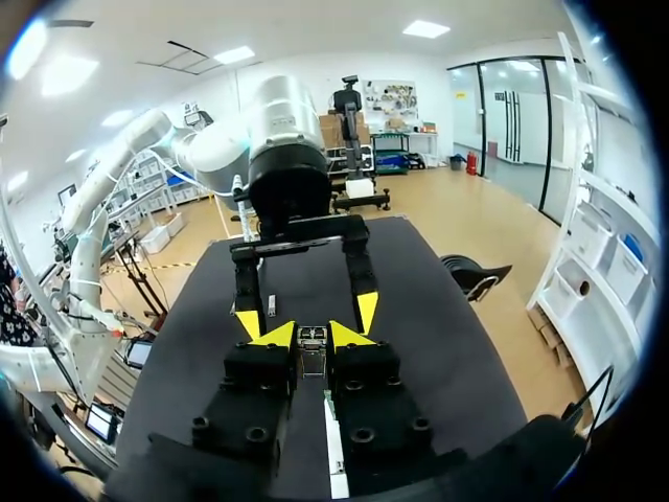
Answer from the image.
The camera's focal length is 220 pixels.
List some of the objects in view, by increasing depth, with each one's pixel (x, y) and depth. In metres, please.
black chair: [476, 281], 0.693 m
white storage bin: [158, 237], 2.487 m
white storage bin: [177, 223], 2.890 m
red fire extinguisher: [471, 158], 3.085 m
cardboard box: [393, 123], 3.191 m

